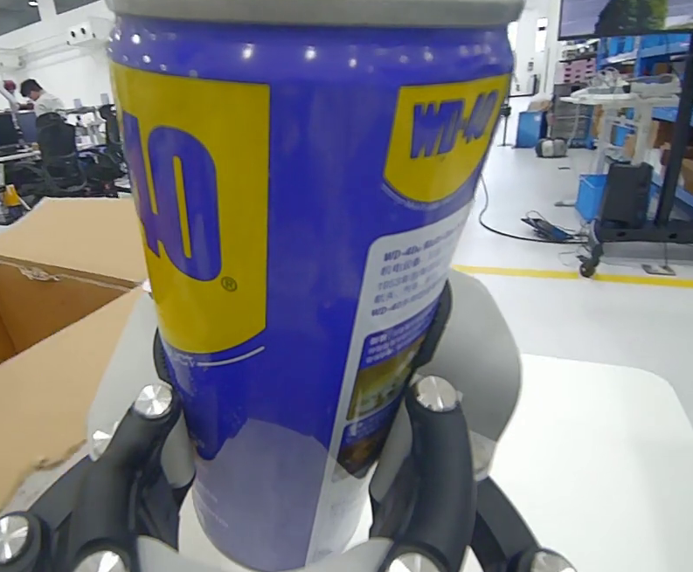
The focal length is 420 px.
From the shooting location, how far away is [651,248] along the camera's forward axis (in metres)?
2.448

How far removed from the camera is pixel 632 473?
35.9 cm

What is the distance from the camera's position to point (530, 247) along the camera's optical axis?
2570mm

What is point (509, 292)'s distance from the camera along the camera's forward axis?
80.14 inches

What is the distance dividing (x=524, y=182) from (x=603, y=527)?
4162 mm

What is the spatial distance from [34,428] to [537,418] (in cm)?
41.6

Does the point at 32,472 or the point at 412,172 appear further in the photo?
the point at 32,472

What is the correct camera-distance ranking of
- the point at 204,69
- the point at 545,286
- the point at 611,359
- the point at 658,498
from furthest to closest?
the point at 545,286
the point at 611,359
the point at 658,498
the point at 204,69

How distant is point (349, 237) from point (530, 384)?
0.463 meters

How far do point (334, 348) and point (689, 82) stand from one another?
8.837 ft

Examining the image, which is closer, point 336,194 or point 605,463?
point 336,194

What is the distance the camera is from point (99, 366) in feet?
0.787

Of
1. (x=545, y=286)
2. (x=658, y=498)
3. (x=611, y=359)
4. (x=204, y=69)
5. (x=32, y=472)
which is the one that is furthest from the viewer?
(x=545, y=286)

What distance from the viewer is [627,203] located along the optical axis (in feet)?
7.368

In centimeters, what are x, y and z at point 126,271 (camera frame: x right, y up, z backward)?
(-20.4, 1.4, -35.9)

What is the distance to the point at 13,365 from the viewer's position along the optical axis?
0.794 ft

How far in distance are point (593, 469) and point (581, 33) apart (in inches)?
87.10

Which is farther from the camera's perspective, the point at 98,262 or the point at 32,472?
the point at 98,262

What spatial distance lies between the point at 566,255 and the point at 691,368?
1.036 m

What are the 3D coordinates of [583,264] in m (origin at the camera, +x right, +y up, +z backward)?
(1.112, 0.101, -2.150)

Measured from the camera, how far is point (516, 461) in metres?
0.375

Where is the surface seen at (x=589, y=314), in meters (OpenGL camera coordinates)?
(0.972, -0.120, -1.826)

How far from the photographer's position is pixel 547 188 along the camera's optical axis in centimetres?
382.0
